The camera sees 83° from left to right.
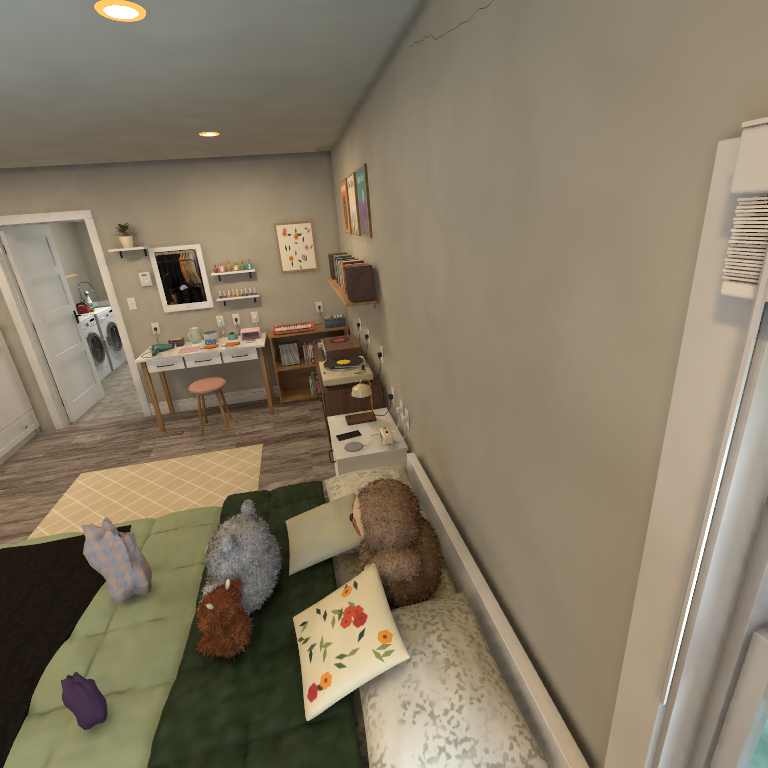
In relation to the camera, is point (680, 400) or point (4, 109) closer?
point (680, 400)

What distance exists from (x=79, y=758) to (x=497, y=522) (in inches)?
51.63

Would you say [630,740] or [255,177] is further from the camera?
[255,177]

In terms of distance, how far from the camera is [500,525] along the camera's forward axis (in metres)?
1.349

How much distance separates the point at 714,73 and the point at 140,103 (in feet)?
8.352

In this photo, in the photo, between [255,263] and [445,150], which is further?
[255,263]

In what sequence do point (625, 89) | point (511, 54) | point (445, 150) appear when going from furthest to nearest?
point (445, 150) → point (511, 54) → point (625, 89)

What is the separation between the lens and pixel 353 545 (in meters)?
1.675

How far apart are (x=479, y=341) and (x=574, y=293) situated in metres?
0.486

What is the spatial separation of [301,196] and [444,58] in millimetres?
3273

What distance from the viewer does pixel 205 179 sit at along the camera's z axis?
4027 mm

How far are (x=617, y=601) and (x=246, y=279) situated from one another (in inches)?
168.76

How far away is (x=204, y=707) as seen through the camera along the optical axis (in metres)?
1.210

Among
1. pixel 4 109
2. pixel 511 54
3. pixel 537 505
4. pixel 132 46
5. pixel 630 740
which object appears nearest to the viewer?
pixel 630 740

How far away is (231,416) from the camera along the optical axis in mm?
4382

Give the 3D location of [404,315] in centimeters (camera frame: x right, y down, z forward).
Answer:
(10.4, -34.7, 218.9)

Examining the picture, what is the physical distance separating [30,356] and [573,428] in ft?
16.717

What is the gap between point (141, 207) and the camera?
3998 mm

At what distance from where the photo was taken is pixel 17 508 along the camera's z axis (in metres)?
3.215

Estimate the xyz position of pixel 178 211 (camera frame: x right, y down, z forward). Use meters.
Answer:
(-1.938, -1.626, 4.070)

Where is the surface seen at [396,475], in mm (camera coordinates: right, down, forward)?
(60, 443, 2089)

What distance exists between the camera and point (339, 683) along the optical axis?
1.181 m

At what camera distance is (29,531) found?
2948 mm
